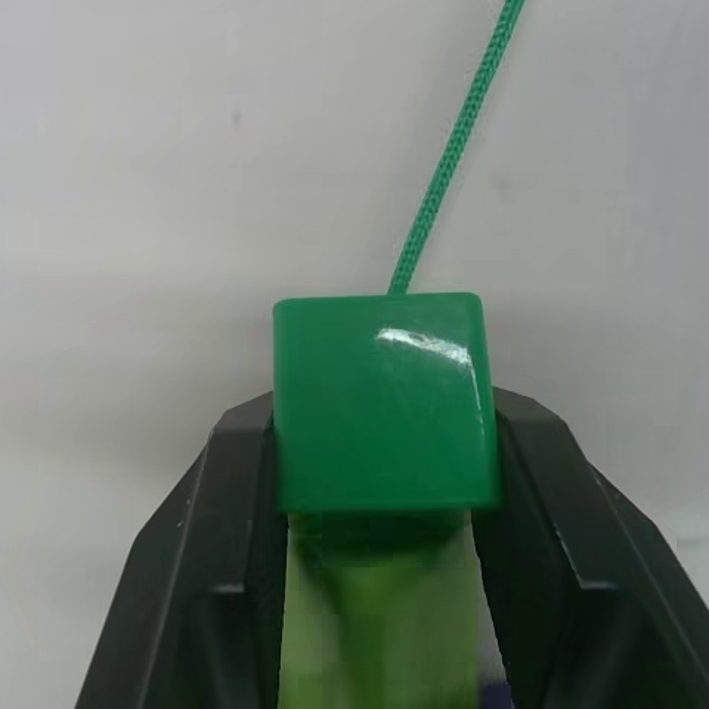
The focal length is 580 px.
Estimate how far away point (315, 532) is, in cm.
8.7
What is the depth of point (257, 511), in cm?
6.3
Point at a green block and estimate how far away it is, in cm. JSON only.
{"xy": [386, 414], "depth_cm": 7.4}
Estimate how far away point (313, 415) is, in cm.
7.5
